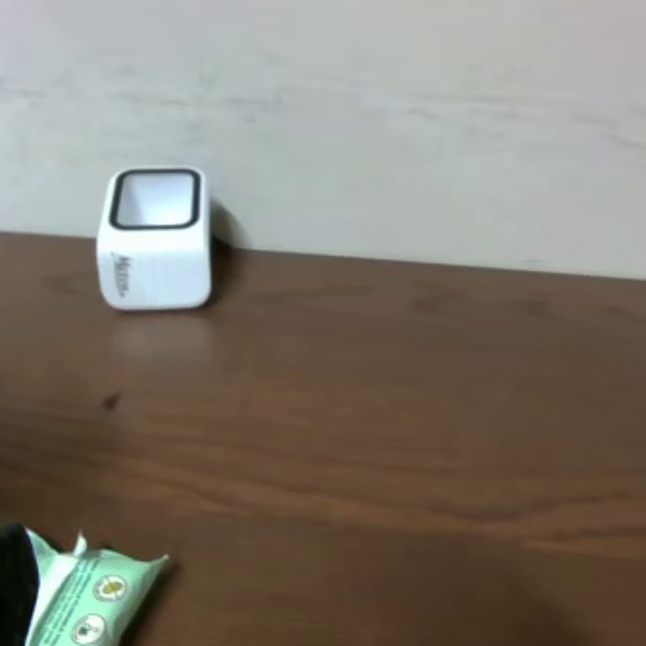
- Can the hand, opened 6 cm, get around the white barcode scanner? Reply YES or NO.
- NO
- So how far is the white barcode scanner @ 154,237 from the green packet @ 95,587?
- about 29.9 cm
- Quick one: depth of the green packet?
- about 25.4 cm
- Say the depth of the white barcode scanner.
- about 48.7 cm
